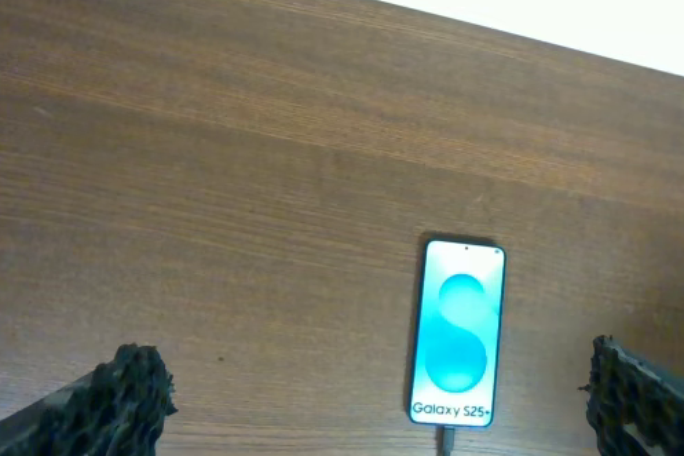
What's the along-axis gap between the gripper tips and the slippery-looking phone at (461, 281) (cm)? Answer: 26.2 cm from the fingertips.
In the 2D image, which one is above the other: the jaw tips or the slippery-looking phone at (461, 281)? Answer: The slippery-looking phone at (461, 281) appears above the jaw tips in the 2D image.
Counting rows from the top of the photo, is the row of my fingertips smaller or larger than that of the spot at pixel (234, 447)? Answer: The row number is smaller for the fingertips.
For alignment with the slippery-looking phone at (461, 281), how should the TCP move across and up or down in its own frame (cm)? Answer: Shift 7.0 cm to the right and 16.1 cm down.
